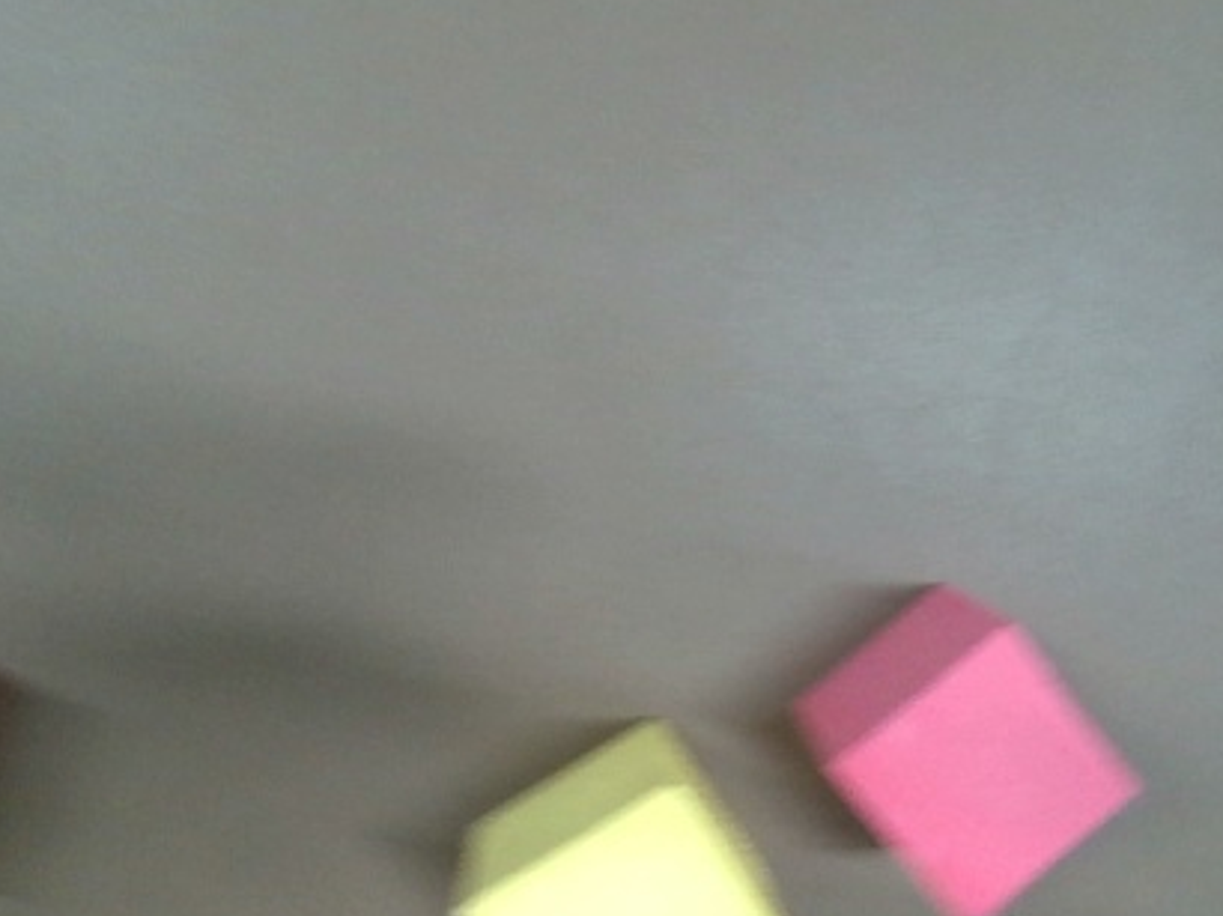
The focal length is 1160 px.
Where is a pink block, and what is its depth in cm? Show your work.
Position in the image: (947, 729)
Opposite edges: (870, 638), (1056, 861)
Size in pixels = √((1056 - 870)² + (861 - 638)²) = 290 px
Physical size ≈ 7.9 cm
Distance from the camera = focal length × physical size / size in pixels = 1160 × 7.9 / 290 = 31.6 cm
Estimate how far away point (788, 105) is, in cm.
33.2
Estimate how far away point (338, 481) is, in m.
0.331
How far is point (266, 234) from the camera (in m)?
0.321
